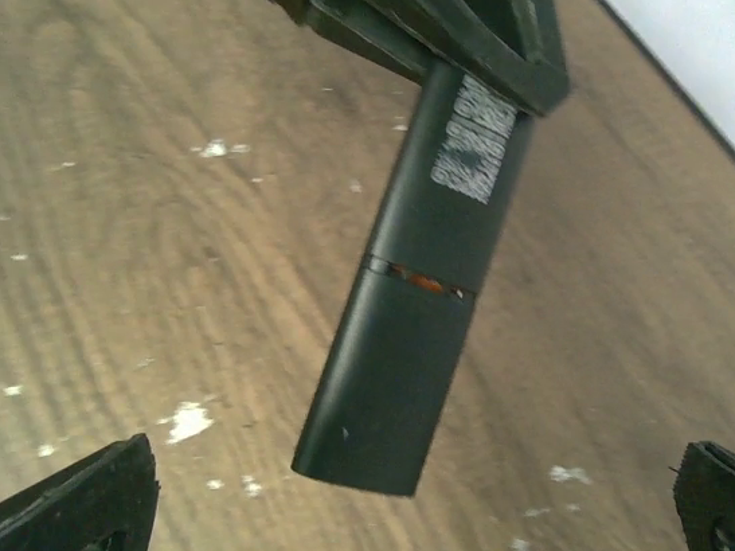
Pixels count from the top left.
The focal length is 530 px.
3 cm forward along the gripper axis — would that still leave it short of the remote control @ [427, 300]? Yes
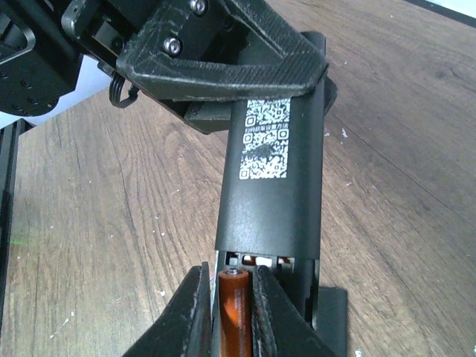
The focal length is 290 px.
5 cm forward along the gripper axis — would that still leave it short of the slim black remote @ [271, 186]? No
